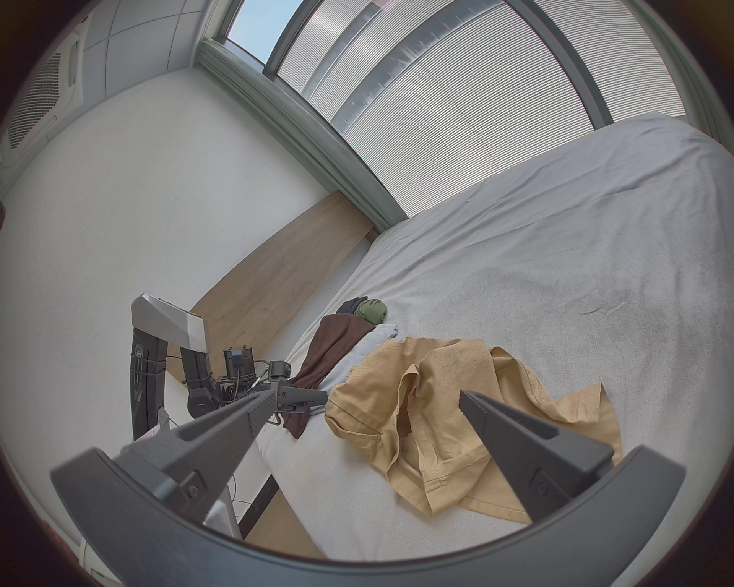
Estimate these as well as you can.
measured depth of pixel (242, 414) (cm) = 6
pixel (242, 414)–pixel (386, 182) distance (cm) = 149
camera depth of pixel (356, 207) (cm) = 143
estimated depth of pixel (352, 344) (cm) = 52
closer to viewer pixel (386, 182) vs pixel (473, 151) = pixel (473, 151)
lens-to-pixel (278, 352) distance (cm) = 91
